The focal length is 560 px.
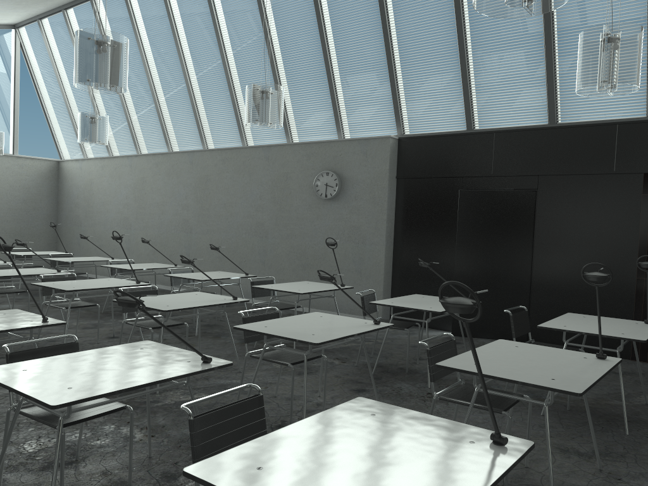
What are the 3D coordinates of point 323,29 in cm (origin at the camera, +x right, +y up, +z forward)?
(0, 295, 775)

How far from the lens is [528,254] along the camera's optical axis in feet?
21.8

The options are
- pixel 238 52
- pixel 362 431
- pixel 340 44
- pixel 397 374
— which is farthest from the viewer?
pixel 238 52

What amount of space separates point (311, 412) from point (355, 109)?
5038 millimetres

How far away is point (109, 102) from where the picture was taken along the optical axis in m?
11.2

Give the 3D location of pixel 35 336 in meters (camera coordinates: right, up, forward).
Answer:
(-3.13, -1.01, 6.09)

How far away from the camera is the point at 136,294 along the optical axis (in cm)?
510

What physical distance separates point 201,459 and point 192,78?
8.58 metres

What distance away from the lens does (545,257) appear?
255 inches

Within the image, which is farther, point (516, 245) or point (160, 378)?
point (516, 245)

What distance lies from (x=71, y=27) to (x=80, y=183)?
3153 millimetres

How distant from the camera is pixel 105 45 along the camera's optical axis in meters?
3.85

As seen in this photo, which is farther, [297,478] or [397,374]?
[397,374]

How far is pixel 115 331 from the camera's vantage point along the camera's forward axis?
647cm

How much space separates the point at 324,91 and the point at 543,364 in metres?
5.98

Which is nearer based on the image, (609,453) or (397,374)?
(609,453)

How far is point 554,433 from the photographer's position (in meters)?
3.77

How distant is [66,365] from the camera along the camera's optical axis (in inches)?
102

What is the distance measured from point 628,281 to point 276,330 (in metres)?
4.26

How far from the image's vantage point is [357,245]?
25.5ft

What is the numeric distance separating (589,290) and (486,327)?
1251 mm

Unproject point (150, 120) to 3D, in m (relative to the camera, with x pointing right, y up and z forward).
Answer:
(-3.30, 2.33, 10.66)

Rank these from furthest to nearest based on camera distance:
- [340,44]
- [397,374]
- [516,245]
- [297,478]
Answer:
[340,44] → [516,245] → [397,374] → [297,478]
